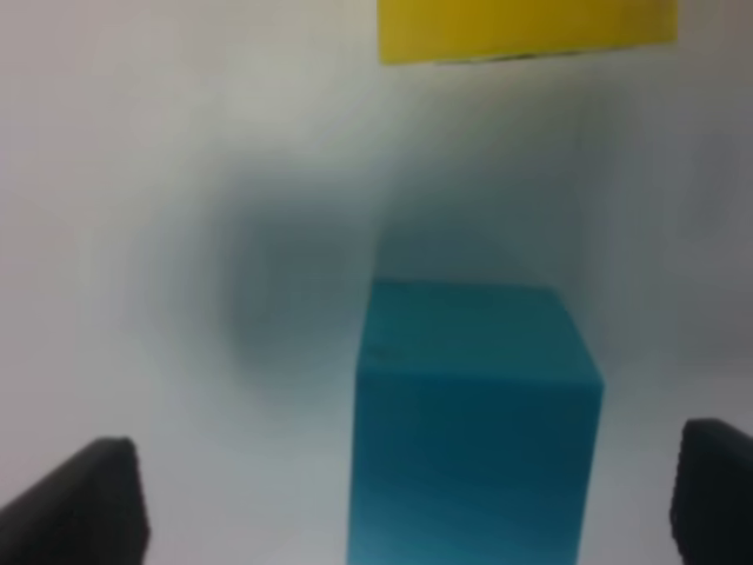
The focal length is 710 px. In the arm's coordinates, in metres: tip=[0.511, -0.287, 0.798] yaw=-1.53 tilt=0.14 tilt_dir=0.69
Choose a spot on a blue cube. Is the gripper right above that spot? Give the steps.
Blue cube: pixel (471, 412)
Going straight down, the gripper lands at: (393, 461)
Offset right in the image ≈ 0.012 m
Offset up in the image ≈ 0.011 m
Image right, in the arm's axes = (cos(yaw), sin(yaw)) = (cos(-1.53), sin(-1.53)) = (0.041, -0.999)
Image up, in the arm's axes = (-sin(yaw), cos(yaw)) = (0.999, 0.041)
Move = offset right * image right + offset up * image up = 0.012 * (0.041, -0.999) + 0.011 * (0.999, 0.041) = (0.011, -0.012) m
Goal = tip + move = (0.511, -0.287) + (0.011, -0.012) = (0.522, -0.299) m
Length of the move = sqrt(0.011^2 + (-0.012)^2) = 0.016 m
Lined up (within 0.02 m)? 0.016 < 0.02, so yes
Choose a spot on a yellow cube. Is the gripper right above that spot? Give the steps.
Yellow cube: pixel (527, 25)
Going straight down, the gripper lands at: (393, 461)
Offset right in the image ≈ 0.018 m
Offset up in the image ≈ 0.069 m
Image right, in the arm's axes = (cos(yaw), sin(yaw)) = (cos(-1.53), sin(-1.53)) = (0.041, -0.999)
Image up, in the arm's axes = (-sin(yaw), cos(yaw)) = (0.999, 0.041)
Move = offset right * image right + offset up * image up = 0.018 * (0.041, -0.999) + 0.069 * (0.999, 0.041) = (0.070, -0.015) m
Goal = tip + move = (0.511, -0.287) + (0.070, -0.015) = (0.581, -0.302) m
Length of the move = sqrt(0.070^2 + (-0.015)^2) = 0.072 m
Lined up (within 0.02 m)? 0.072 >= 0.02, so no
